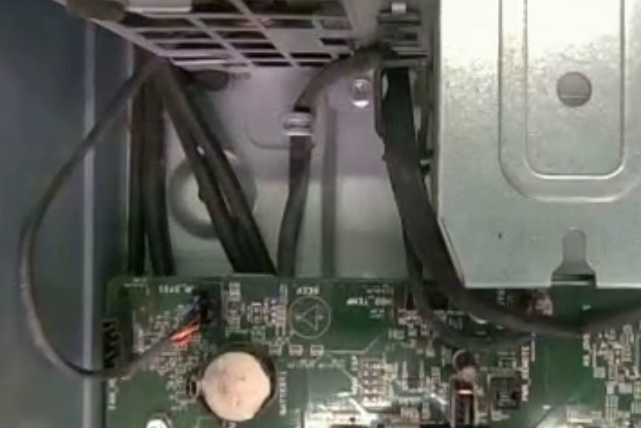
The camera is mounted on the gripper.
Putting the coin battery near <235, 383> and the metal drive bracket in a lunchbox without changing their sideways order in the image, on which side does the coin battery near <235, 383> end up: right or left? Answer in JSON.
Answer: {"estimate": "left"}
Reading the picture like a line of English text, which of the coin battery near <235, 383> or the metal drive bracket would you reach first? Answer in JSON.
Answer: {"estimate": "the coin battery"}
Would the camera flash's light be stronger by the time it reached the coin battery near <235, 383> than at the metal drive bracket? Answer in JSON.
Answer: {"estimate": "no"}
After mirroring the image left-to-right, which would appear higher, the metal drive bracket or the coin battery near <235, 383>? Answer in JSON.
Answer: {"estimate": "the metal drive bracket"}
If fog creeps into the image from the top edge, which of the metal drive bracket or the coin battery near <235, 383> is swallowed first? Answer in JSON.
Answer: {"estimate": "the metal drive bracket"}
